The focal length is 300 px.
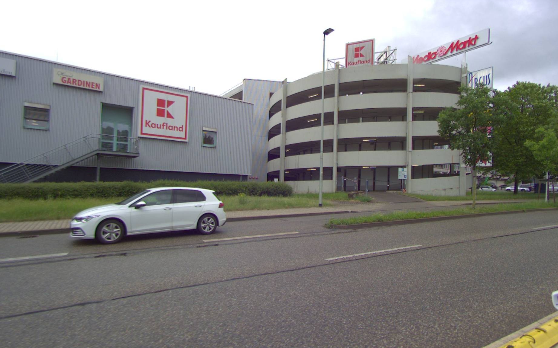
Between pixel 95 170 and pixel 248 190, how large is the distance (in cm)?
1197

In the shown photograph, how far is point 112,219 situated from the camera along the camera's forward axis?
771cm

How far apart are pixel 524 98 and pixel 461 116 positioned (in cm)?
2672

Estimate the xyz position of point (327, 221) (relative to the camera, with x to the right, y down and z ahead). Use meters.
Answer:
(1.74, 1.64, 10.55)

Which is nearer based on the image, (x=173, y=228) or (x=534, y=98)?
(x=173, y=228)

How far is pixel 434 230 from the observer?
9.38 metres

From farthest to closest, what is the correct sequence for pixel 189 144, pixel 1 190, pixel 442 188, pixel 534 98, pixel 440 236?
pixel 534 98, pixel 442 188, pixel 189 144, pixel 1 190, pixel 440 236

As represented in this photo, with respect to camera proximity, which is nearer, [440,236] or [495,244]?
[495,244]

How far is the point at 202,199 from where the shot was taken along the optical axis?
30.4 ft

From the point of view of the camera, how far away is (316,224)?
1106 centimetres

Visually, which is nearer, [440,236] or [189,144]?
[440,236]

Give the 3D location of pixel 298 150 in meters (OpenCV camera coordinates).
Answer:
(2.71, -3.24, 42.29)

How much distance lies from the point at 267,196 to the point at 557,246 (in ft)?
48.1

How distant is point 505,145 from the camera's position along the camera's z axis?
36.8m

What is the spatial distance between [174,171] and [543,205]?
26.8 metres

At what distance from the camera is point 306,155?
3366 centimetres

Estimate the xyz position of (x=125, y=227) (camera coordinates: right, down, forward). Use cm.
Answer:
(-409, 137, 790)

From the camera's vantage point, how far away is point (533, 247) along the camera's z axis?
6.97 m

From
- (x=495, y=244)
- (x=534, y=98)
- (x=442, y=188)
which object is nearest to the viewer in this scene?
(x=495, y=244)

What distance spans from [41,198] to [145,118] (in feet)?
40.6

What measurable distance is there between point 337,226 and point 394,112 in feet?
91.0

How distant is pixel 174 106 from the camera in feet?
83.1

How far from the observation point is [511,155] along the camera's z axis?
3441 centimetres
